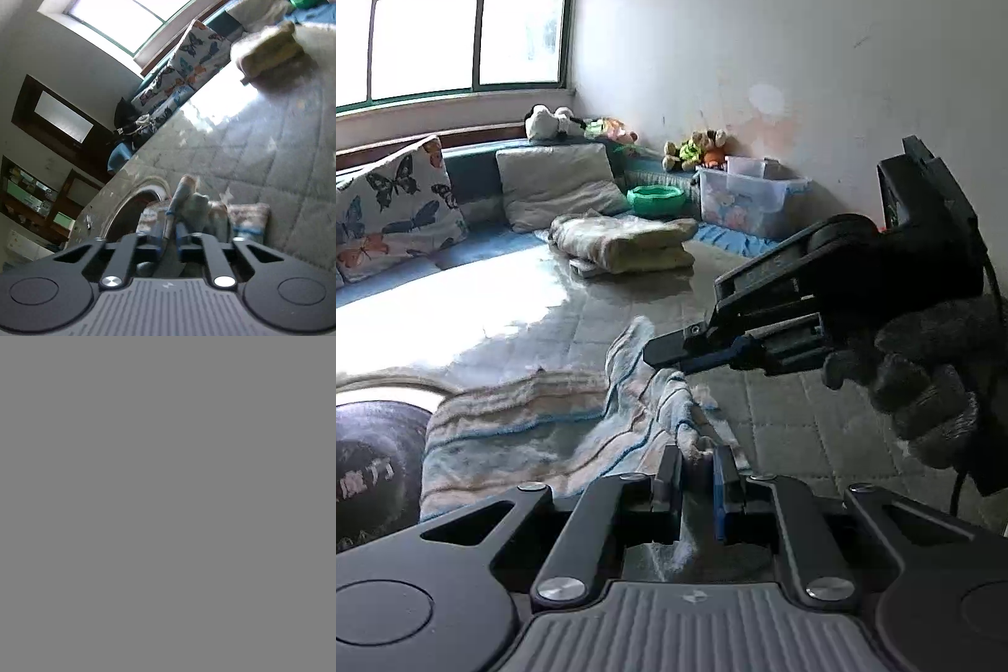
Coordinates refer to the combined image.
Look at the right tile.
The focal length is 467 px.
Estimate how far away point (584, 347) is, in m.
0.444
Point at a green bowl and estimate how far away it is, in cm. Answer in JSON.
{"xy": [656, 198], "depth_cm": 201.2}
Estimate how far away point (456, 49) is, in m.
2.161
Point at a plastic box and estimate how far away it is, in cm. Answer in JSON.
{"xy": [749, 201], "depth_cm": 185.5}
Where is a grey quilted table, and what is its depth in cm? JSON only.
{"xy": [818, 424], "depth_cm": 36.2}
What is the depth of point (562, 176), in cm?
205.9
